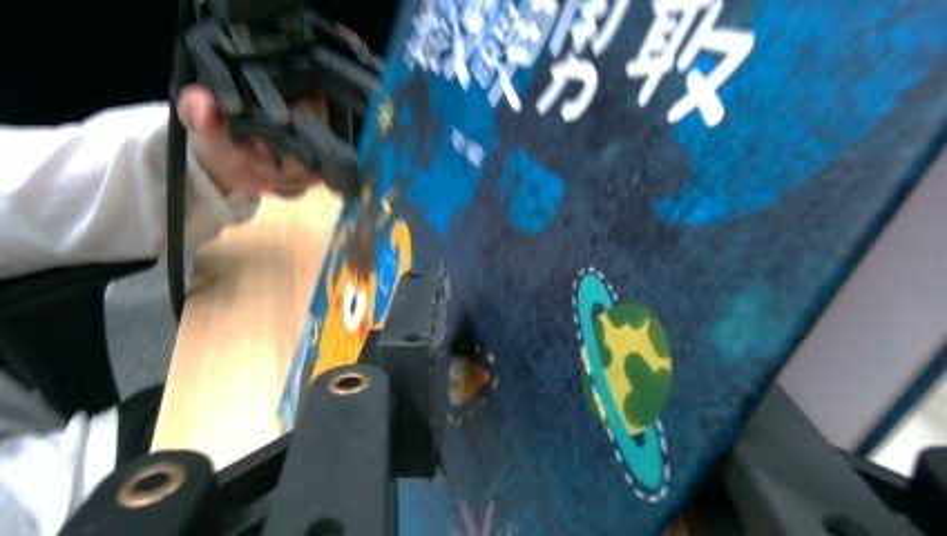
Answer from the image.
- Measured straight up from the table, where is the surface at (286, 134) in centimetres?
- 15.9cm
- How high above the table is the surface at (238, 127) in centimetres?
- 16.2cm
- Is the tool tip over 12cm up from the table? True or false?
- True
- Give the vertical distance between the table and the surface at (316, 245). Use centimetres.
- 0.0cm
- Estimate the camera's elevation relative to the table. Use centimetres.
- 23.8cm
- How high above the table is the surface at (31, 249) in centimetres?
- 4.2cm
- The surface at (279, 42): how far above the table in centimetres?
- 18.8cm
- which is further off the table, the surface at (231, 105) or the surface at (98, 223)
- The surface at (231, 105)
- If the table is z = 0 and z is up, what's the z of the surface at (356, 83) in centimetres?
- 16.8cm
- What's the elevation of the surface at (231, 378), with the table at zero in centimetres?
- 0.0cm
